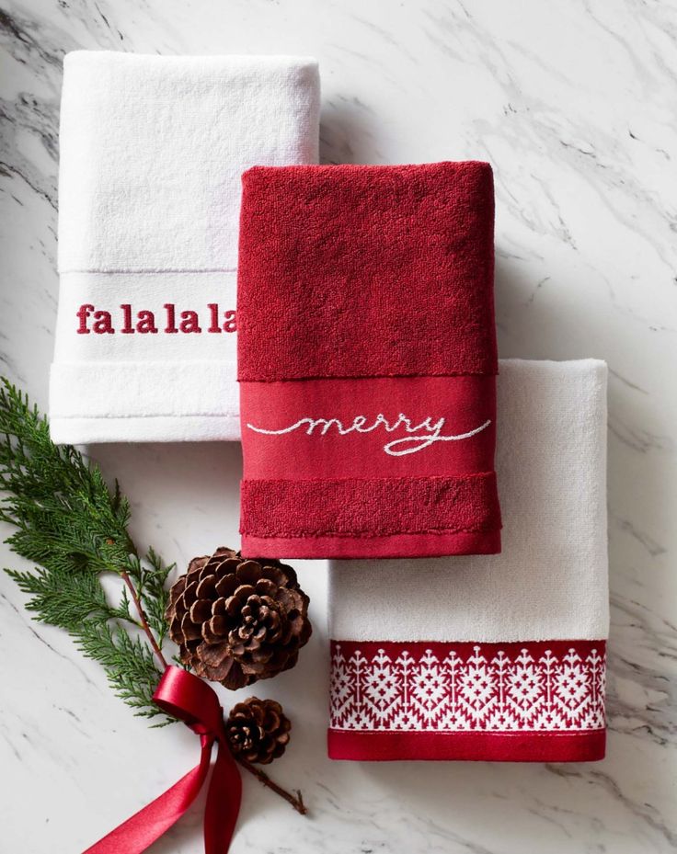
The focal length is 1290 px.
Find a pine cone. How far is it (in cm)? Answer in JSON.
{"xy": [238, 618], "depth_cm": 71.2}
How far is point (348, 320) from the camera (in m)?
0.689
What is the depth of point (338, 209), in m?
0.690
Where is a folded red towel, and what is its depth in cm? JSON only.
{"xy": [367, 360], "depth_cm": 68.9}
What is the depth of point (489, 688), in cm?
72.7
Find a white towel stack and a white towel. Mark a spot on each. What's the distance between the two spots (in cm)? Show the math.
White towel stack: at (163, 233), depth ≈ 72.9 cm
White towel: at (492, 608), depth ≈ 72.8 cm
Offset across the image ≈ 28.1 cm
Depth offset = 72.9 − 72.8 = 0.1 cm
Straight-line distance = √(offset across the image² + depth offset²) = √(28.1² + 0.1²) = 28.1 cm
